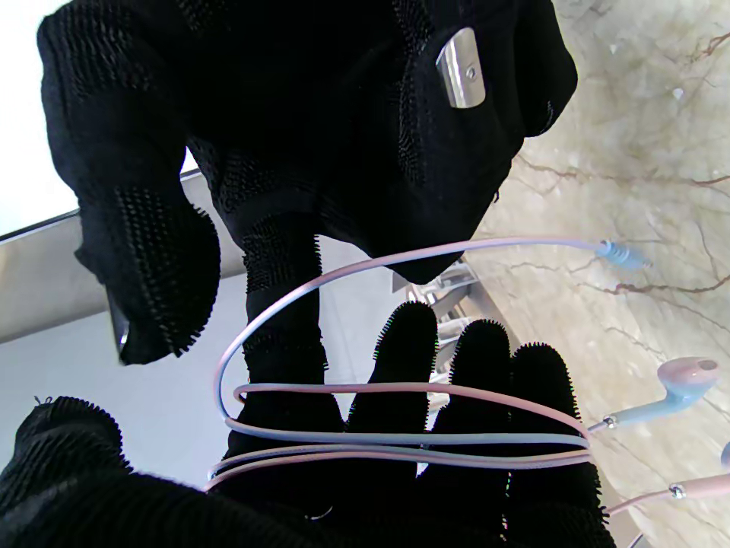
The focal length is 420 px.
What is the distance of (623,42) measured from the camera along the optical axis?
228 millimetres

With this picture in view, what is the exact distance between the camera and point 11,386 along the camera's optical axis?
2.213 ft

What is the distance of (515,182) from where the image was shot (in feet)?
1.32

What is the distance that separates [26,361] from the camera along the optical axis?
70.5 cm

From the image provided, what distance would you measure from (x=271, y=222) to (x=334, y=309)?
55.0 centimetres

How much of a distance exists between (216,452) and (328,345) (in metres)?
0.21

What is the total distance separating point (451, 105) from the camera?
8.4cm

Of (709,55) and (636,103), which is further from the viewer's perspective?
(636,103)

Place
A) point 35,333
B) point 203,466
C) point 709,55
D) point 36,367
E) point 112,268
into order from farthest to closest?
point 35,333
point 36,367
point 203,466
point 709,55
point 112,268

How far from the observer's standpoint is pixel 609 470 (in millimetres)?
395

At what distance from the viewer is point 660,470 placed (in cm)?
31.3

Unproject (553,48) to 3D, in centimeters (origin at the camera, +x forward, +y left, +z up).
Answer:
(10.2, -4.5, 5.4)

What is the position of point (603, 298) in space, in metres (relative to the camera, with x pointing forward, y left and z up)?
(0.320, -0.180, -0.019)

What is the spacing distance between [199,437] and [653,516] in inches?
20.01

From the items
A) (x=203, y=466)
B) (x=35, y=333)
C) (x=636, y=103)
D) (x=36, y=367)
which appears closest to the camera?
(x=636, y=103)

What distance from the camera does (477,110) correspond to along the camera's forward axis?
0.09 m

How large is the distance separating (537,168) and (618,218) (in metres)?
0.10

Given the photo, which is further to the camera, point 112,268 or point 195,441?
point 195,441

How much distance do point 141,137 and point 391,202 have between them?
0.06 metres

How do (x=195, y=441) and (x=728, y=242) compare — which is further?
(x=195, y=441)

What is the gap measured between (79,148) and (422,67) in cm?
6.7

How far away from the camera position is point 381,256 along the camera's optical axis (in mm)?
121

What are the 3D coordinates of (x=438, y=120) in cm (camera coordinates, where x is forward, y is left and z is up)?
(8.6, -1.5, 3.1)
